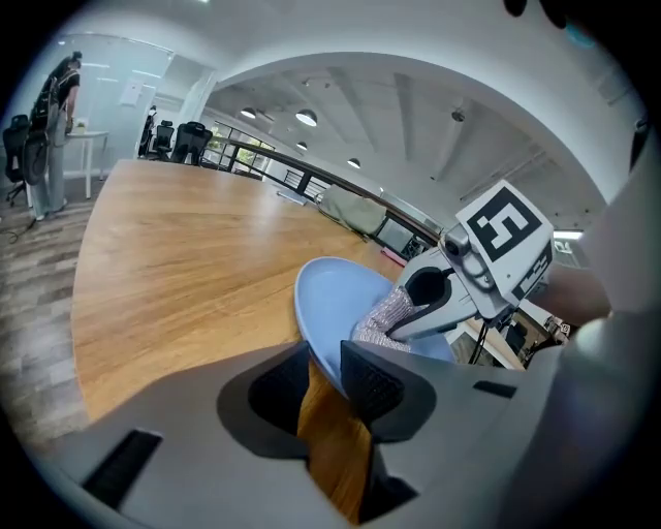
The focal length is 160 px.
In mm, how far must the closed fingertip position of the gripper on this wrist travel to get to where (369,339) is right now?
56

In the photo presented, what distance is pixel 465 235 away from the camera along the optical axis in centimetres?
12.3

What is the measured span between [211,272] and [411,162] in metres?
6.090

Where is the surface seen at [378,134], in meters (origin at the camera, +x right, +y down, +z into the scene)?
(1.606, -4.086, 3.924)

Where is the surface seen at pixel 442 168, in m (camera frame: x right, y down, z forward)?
(3.478, -2.896, 3.627)

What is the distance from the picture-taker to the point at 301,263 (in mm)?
260

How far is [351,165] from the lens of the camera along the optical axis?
525.1 cm

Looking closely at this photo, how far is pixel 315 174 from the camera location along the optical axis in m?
1.078

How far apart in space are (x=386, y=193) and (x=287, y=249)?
603.0cm

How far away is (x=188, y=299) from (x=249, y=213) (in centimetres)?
28.2

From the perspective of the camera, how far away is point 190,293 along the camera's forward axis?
0.115 m

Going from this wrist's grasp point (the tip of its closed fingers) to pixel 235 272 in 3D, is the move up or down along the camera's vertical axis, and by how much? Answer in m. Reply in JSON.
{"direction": "up", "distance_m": 0.044}

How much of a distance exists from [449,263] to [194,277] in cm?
27.4

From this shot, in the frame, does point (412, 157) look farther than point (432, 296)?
Yes

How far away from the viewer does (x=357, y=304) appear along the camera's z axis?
0.209 meters

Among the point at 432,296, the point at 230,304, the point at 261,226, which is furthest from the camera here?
the point at 261,226

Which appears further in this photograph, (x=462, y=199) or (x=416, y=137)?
(x=462, y=199)

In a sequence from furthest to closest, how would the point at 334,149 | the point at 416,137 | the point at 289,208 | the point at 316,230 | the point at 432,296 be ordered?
1. the point at 334,149
2. the point at 416,137
3. the point at 289,208
4. the point at 316,230
5. the point at 432,296

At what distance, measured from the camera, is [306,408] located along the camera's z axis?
0.090m

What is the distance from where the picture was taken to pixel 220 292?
136 mm

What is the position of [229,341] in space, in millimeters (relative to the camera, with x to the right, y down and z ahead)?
(-78, 61, 105)

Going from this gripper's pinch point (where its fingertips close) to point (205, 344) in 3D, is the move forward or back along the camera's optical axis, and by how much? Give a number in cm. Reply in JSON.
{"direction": "back", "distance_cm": 1.9}

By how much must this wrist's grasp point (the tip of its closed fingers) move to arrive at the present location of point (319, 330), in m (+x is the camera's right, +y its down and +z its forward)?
(-0.016, 0.012, 0.038)

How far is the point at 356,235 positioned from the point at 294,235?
0.459m

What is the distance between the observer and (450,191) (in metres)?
4.144

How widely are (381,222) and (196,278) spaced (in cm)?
77.4

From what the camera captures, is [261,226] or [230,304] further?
[261,226]
